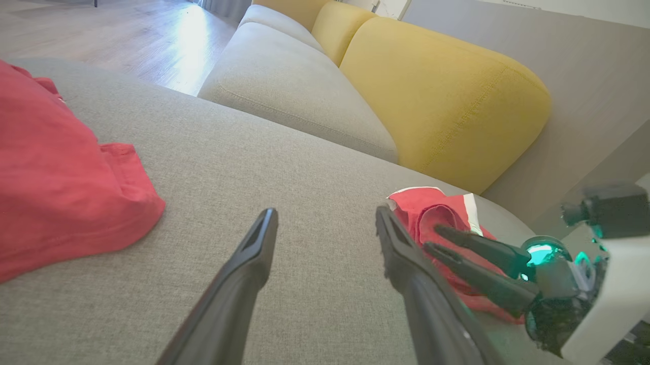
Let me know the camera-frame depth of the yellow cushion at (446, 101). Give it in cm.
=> 67.5 cm
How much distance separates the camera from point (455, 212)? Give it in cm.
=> 25.5 cm
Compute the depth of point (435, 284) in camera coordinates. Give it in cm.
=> 6.7 cm
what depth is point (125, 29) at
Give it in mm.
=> 1382 mm
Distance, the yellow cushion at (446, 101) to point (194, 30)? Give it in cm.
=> 215.6 cm
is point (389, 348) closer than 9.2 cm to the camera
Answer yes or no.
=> no
